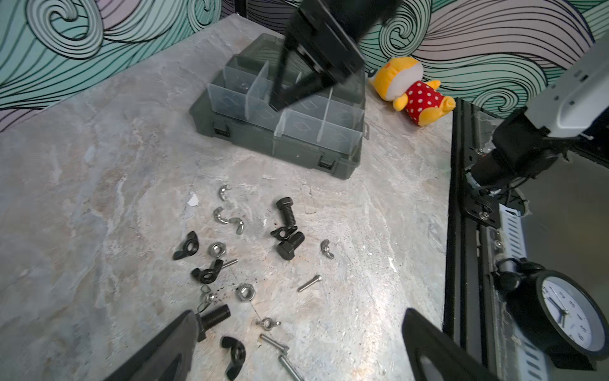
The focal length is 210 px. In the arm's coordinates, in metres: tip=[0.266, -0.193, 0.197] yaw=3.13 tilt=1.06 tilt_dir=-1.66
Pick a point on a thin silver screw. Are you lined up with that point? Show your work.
Thin silver screw: at (284, 361)
Going straight down, the gripper lands at: (279, 333)
Error right in the image ≈ 0.007 m
Error up in the image ≈ -0.025 m
Image right, in the arm's axes = (cos(yaw), sin(yaw)) = (cos(3.13), sin(3.13)) = (-1.000, 0.012)
Image up, in the arm's axes = (-sin(yaw), cos(yaw)) = (-0.012, -1.000)
Move = error right · image right + error up · image up = 0.007 · (-1.000, 0.012) + (-0.025) · (-0.012, -1.000) = (-0.007, 0.025) m
Goal = tip + move = (0.266, -0.193) + (-0.007, 0.025) = (0.259, -0.168) m
Length of the move = √((-0.007)² + 0.025²) = 0.026 m
Lined up (within 0.02 m)? 0.026 ≥ 0.02, so no
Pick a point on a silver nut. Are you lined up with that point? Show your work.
Silver nut: at (246, 291)
Going straight down, the gripper lands at: (279, 333)
Error right in the image ≈ -0.044 m
Error up in the image ≈ 0.042 m
Image right, in the arm's axes = (cos(yaw), sin(yaw)) = (cos(3.13), sin(3.13)) = (-1.000, 0.012)
Image up, in the arm's axes = (-sin(yaw), cos(yaw)) = (-0.012, -1.000)
Move = error right · image right + error up · image up = -0.044 · (-1.000, 0.012) + 0.042 · (-0.012, -1.000) = (0.043, -0.043) m
Goal = tip + move = (0.266, -0.193) + (0.043, -0.043) = (0.309, -0.236) m
Length of the move = √(0.043² + (-0.043)²) = 0.061 m
Lined up (within 0.02 m)? 0.061 ≥ 0.02, so no
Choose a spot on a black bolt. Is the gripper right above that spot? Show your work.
Black bolt: at (286, 248)
Going straight down, the gripper lands at: (279, 333)
Error right in the image ≈ 0.004 m
Error up in the image ≈ 0.093 m
Image right, in the arm's axes = (cos(yaw), sin(yaw)) = (cos(3.13), sin(3.13)) = (-1.000, 0.012)
Image up, in the arm's axes = (-sin(yaw), cos(yaw)) = (-0.012, -1.000)
Move = error right · image right + error up · image up = 0.004 · (-1.000, 0.012) + 0.093 · (-0.012, -1.000) = (-0.005, -0.093) m
Goal = tip + move = (0.266, -0.193) + (-0.005, -0.093) = (0.261, -0.286) m
Length of the move = √((-0.005)² + (-0.093)²) = 0.093 m
Lined up (within 0.02 m)? 0.093 ≥ 0.02, so no
